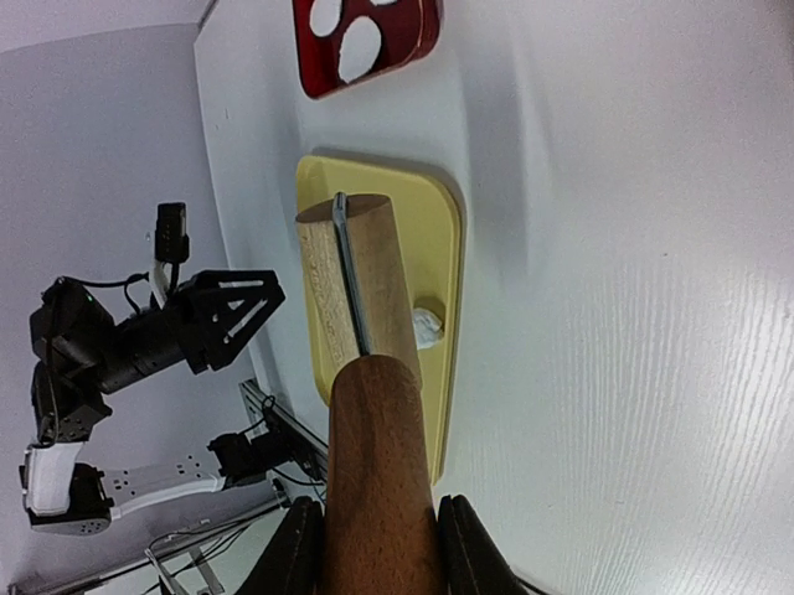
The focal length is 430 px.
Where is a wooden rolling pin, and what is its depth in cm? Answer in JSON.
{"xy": [374, 242], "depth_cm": 16.3}
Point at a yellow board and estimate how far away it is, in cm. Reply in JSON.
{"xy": [426, 210], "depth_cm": 30.2}
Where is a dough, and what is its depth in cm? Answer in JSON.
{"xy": [362, 40], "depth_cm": 29.0}
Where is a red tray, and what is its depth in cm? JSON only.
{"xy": [410, 24], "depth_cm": 25.4}
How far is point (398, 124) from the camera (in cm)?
29.9
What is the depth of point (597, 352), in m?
0.221
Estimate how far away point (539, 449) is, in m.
0.275
